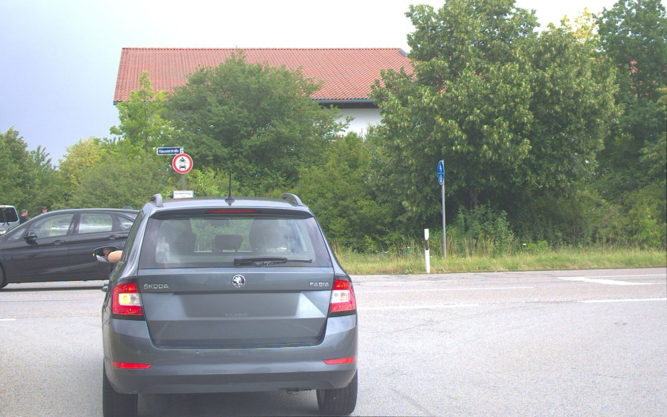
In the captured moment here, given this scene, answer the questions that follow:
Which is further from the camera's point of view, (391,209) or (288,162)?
(288,162)

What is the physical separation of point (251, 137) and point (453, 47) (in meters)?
8.79

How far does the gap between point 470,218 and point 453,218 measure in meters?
4.50

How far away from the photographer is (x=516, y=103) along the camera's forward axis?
112ft

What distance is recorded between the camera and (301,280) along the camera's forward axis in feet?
23.3

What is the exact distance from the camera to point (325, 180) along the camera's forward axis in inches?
1620

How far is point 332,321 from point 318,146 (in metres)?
35.9

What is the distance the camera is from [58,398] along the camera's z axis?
8.65 meters

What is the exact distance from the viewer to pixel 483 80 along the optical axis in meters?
34.2

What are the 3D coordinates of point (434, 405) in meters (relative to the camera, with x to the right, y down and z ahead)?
(0.73, 1.42, 8.44)

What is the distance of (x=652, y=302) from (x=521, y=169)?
2003cm

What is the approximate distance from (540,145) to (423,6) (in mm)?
6079

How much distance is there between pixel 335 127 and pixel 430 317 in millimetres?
29697

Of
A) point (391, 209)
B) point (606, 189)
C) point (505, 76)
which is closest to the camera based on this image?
point (505, 76)

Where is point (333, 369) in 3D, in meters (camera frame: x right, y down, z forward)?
(0.01, 0.99, 7.13)

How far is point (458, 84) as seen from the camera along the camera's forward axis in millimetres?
34392

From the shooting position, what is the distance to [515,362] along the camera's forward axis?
1047 cm

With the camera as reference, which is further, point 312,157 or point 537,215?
point 312,157

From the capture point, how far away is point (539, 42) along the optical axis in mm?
36207

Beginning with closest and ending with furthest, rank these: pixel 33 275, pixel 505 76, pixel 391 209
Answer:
1. pixel 33 275
2. pixel 505 76
3. pixel 391 209

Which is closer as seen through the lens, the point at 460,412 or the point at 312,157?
the point at 460,412

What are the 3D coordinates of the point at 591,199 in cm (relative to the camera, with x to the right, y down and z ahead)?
(863, -14, 3945)

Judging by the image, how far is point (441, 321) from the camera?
1395 centimetres
